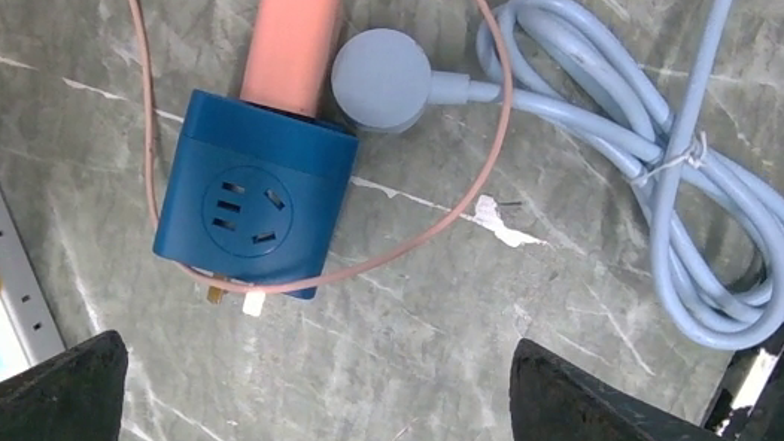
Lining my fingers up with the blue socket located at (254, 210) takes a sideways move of 2.5 centimetres to the left.
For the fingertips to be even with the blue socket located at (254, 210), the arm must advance 7.3 centimetres.
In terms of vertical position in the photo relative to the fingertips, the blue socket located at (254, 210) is further up.
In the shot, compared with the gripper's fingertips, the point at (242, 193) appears higher.
